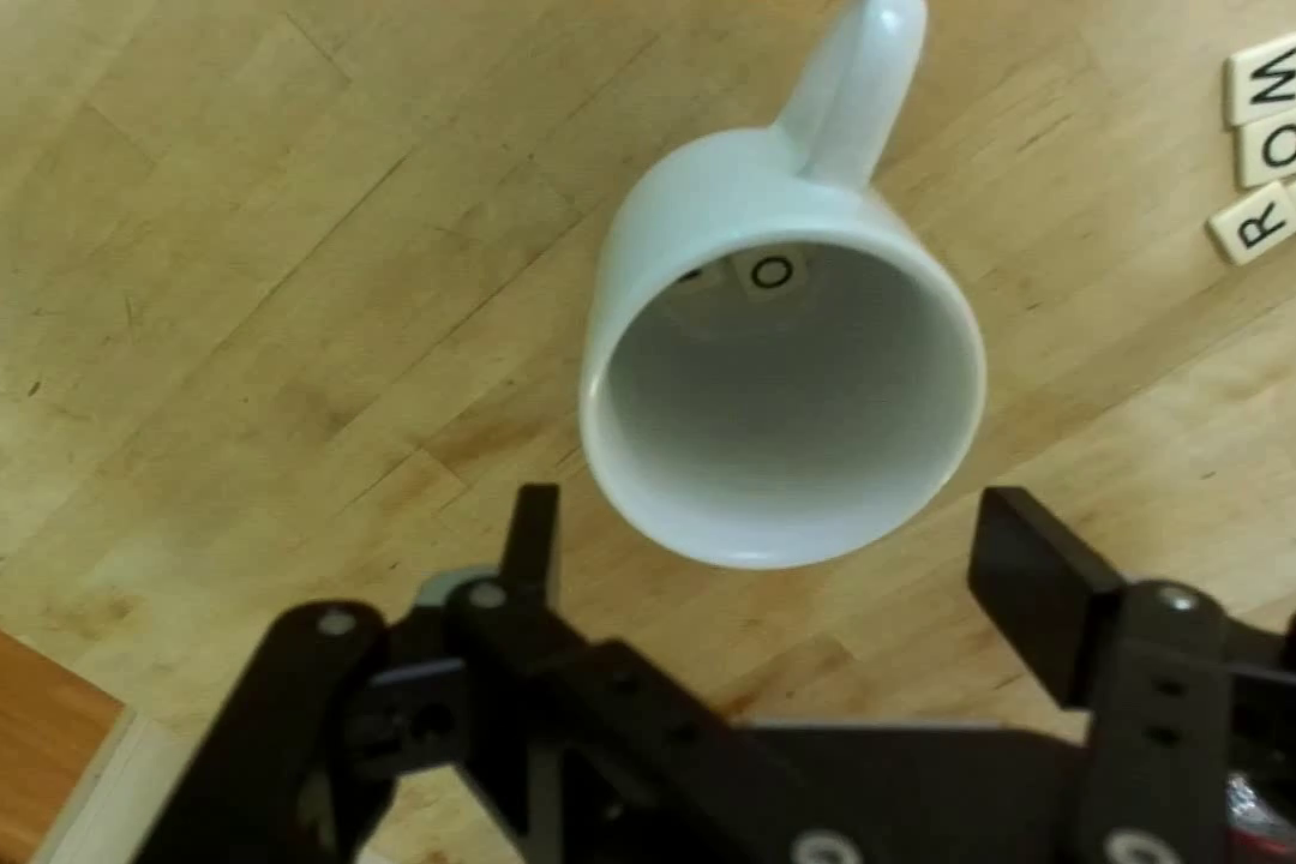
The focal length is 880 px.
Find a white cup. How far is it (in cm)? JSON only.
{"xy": [783, 385], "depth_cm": 25.2}
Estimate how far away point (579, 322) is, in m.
0.280
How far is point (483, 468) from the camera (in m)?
0.312
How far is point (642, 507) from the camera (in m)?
0.197
